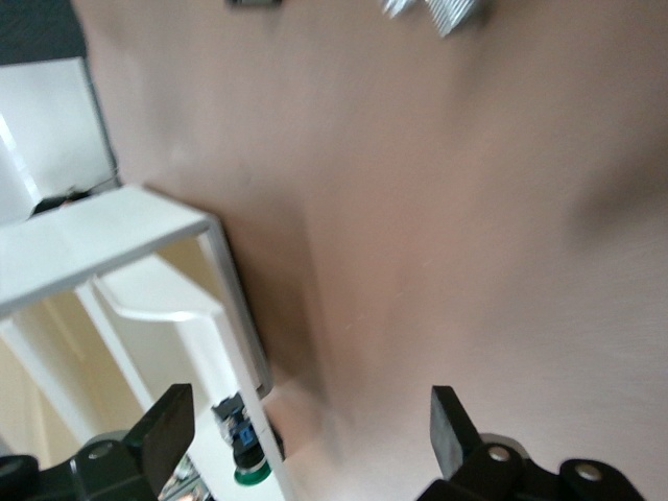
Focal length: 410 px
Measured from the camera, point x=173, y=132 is 19.4 inches away.
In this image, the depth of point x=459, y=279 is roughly 8.9 inches.
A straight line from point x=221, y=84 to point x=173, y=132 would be 6.8 inches long.
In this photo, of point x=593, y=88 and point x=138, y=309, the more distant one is point x=138, y=309.
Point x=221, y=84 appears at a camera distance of 13.9 inches.
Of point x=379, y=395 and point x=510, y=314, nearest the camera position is point x=510, y=314.
